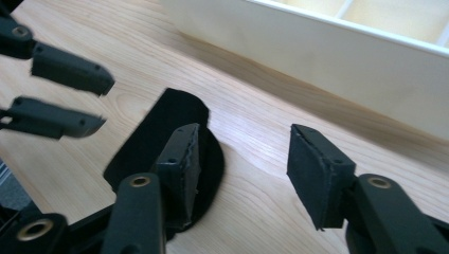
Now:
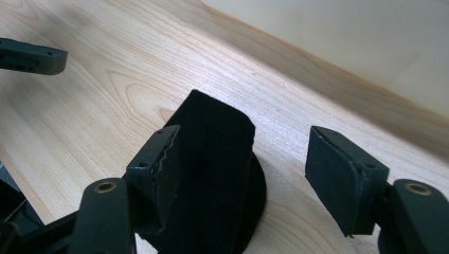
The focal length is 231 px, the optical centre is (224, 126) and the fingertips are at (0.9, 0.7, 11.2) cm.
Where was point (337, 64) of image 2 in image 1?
[277, 69]
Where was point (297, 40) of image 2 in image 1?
[246, 53]
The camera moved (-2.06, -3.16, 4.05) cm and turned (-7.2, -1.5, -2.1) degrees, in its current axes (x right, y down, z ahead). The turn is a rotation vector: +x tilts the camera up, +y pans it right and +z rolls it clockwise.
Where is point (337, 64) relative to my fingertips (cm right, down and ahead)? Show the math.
In image 1: (277, 69)
Lens distortion: small
Without the rotation = (277, 69) rotated by (7.2, 1.5, 2.1) degrees = (288, 39)
Disparity in x = 288 − 337 = -49 px
Pixels from centre = 288 − 224 = 64 px
Depth = (focal length × move right − pixels from centre × move ahead) ÷ disparity = (231 × (-2.06) − 64 × 4.05) ÷ (-49) = (-475.86 − 259.2) ÷ (-49) = -735.06 ÷ (-49) = 15.0 cm
Right of the camera = (x − centre x) × depth ÷ focal length = (337 − 224) × 15.0 ÷ 231 = 7.3 cm
Down from the camera = (y − centre y) × depth ÷ focal length = (64 − 126) × 15.0 ÷ 231 = -4.0 cm
From the fingertips = (right, down, depth) − fingertips = (7.3, -4.0, 15.0) − (0.9, 0.7, 11.2) = (6.4, -4.7, 3.8) cm
Would closing now pinch that exact spot? no
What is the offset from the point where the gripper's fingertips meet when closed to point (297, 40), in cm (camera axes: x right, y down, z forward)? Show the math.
In image 1: (246, 53)
Lens distortion: small
Without the rotation = (246, 53) rotated by (7.2, 1.5, 2.1) degrees = (257, 20)
Disparity in x = 257 − 297 = -40 px
Pixels from centre = 257 − 224 = 33 px
Depth = (focal length × move right − pixels from centre × move ahead) ÷ disparity = (231 × (-2.06) − 33 × 4.05) ÷ (-40) = (-475.86 − 133.65) ÷ (-40) = -609.51 ÷ (-40) = 15.2 cm
Right of the camera = (x − centre x) × depth ÷ focal length = (297 − 224) × 15.2 ÷ 231 = 4.8 cm
Down from the camera = (y − centre y) × depth ÷ focal length = (40 − 126) × 15.2 ÷ 231 = -5.7 cm
From the fingertips = (right, down, depth) − fingertips = (4.8, -5.7, 15.2) − (0.9, 0.7, 11.2) = (3.9, -6.4, 4.0) cm
Would closing now pinch that exact spot? no
